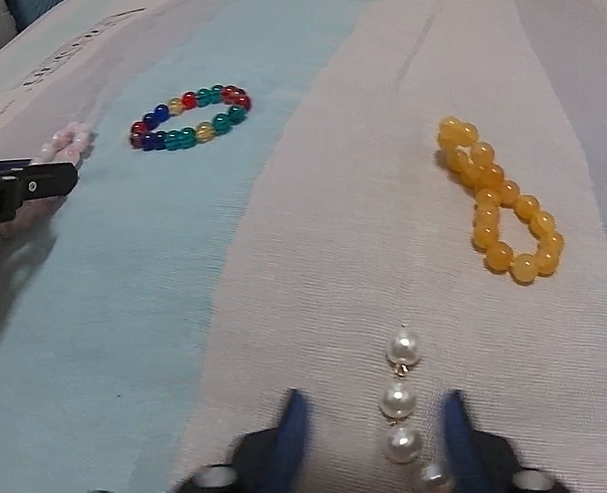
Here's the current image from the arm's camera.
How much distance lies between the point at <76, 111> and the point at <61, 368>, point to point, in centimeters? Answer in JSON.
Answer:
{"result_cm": 21.7}
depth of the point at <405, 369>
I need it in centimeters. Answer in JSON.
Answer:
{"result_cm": 11.7}
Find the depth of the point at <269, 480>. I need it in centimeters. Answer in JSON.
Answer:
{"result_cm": 7.7}
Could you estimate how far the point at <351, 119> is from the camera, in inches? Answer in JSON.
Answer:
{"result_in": 7.8}
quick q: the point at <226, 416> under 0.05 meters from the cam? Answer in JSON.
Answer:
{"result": false}
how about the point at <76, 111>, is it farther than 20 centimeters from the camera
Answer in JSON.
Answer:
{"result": true}
